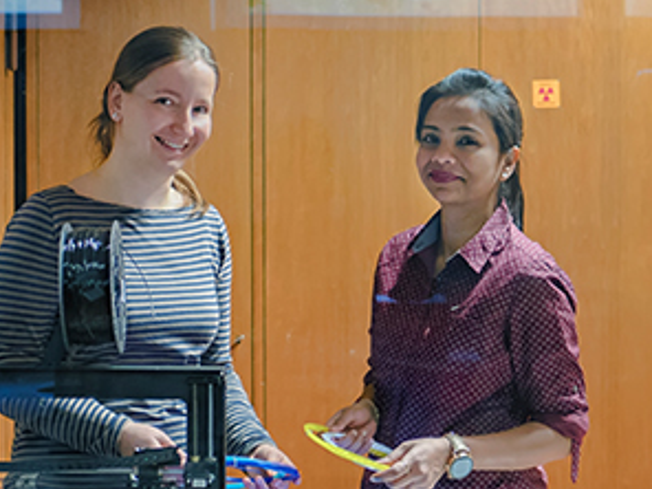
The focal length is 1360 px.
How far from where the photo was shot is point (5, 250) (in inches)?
74.2

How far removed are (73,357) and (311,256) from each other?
14.4 inches

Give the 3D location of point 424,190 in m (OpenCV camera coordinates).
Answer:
(0.14, -0.07, 1.90)

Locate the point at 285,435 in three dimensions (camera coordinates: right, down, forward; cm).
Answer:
(-6, 27, 192)

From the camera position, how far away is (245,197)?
6.31 feet

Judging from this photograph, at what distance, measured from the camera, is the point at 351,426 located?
191 cm

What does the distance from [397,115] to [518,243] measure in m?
0.24

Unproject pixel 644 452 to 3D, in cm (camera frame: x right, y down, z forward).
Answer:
(44, 29, 186)

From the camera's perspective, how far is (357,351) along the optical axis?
6.29 ft

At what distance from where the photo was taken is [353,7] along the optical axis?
1906 millimetres

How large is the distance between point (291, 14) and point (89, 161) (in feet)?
1.14

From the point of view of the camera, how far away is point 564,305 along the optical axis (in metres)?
1.88

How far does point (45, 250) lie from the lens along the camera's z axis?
6.13 feet

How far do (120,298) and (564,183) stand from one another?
0.63 meters

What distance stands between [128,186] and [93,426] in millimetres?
336

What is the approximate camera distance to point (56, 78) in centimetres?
190

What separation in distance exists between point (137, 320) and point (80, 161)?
23 centimetres

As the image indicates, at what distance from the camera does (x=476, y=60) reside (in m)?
1.89
